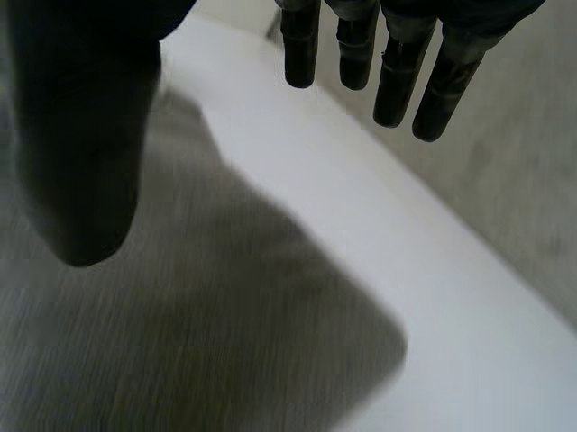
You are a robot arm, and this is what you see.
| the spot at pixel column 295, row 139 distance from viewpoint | 21in. |
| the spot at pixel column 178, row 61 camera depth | 21in. |
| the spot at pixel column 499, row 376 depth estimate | 14in. |
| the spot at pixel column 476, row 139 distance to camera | 24in. |
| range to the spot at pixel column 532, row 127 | 22in. |
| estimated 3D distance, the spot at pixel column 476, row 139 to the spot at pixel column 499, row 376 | 16in. |
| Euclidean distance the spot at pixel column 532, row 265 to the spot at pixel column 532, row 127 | 9in. |
